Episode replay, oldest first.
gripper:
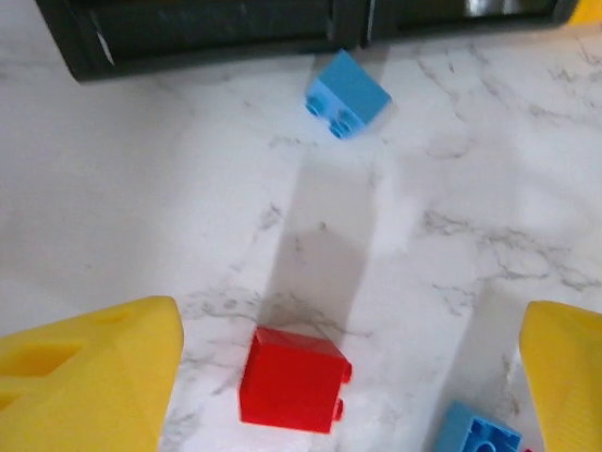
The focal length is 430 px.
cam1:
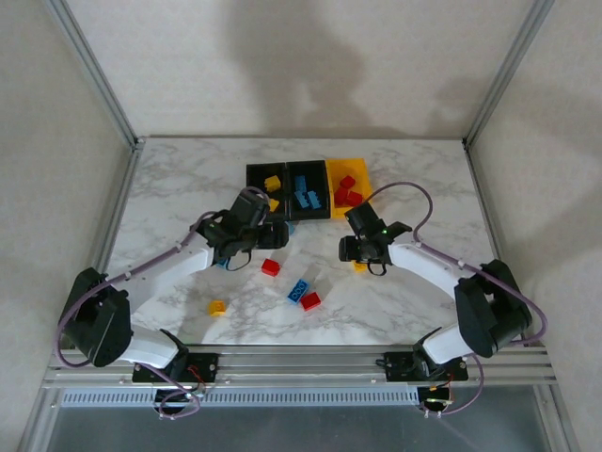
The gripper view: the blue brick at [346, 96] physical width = 3 centimeters.
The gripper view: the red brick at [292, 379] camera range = 17 centimeters.
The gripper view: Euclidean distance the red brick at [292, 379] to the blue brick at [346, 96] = 12 centimeters.
